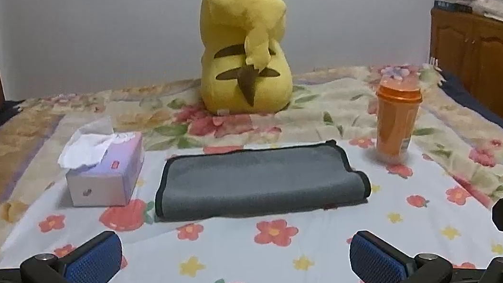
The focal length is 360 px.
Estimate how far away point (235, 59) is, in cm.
83.2
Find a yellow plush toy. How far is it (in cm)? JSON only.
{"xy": [247, 74], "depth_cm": 80.4}
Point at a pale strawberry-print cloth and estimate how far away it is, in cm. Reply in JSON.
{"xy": [278, 273], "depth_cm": 36.9}
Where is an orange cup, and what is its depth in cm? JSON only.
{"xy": [401, 98], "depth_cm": 52.9}
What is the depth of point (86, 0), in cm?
161.9
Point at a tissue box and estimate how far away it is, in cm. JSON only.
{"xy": [109, 182], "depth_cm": 48.0}
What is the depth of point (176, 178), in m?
0.55
